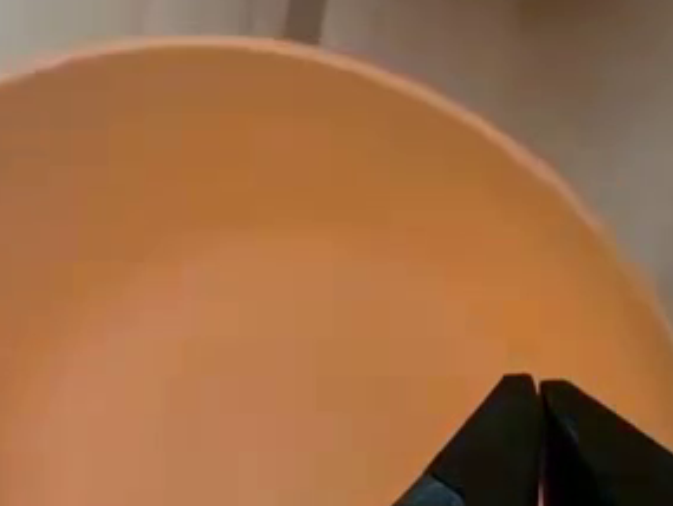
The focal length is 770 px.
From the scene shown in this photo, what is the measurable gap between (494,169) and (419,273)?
4.1 cm

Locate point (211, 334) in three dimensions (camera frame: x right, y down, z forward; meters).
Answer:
(-0.028, 0.019, 0.185)

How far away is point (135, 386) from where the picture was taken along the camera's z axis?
0.616ft

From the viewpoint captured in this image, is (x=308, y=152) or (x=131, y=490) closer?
(x=308, y=152)

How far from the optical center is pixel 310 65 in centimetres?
13.3

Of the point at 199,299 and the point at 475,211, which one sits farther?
the point at 199,299

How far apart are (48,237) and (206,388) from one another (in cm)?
4.8

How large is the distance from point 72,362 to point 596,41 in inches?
5.72

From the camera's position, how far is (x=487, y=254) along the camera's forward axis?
15.4 cm

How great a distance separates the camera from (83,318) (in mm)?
183

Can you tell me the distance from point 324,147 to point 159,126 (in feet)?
0.100

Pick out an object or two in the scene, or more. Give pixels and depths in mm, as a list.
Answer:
- orange bowl [161, 353]: 187 mm

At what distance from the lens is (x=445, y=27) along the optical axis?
0.621ft

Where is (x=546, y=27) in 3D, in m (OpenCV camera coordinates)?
(0.052, -0.056, 0.185)

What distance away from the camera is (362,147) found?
14.8 centimetres

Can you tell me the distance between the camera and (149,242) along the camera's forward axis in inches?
6.93

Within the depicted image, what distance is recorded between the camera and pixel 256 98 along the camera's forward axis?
0.472 ft
